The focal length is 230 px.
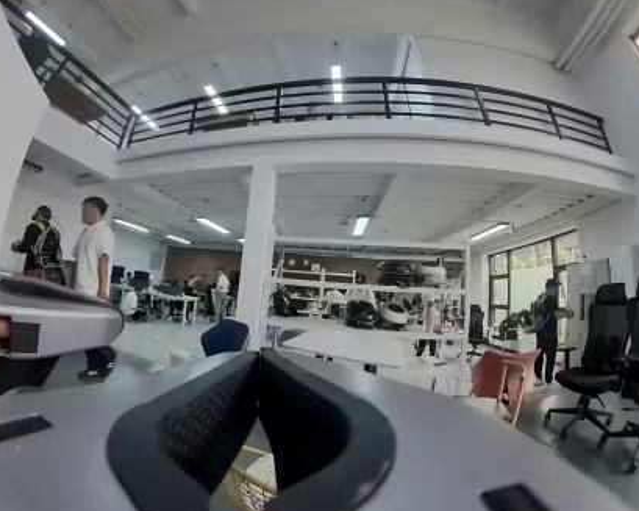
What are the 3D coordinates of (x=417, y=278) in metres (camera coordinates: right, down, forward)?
(0.904, 0.220, 2.189)

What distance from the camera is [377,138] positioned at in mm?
2176

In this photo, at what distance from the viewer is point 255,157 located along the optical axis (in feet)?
7.24

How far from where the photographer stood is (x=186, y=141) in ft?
7.18

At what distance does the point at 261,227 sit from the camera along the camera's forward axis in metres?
2.13

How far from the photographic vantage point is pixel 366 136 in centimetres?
215.4

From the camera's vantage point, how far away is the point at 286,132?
215.4 cm

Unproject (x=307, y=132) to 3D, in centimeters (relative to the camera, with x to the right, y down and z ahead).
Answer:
(-8.4, -120.8, 214.6)

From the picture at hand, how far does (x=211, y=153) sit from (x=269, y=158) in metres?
0.68

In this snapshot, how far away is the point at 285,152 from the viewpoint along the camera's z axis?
2.20 metres

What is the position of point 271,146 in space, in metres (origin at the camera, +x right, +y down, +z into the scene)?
(-0.461, -1.117, 2.211)

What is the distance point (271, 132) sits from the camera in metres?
2.16

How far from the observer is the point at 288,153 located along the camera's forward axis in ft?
7.21
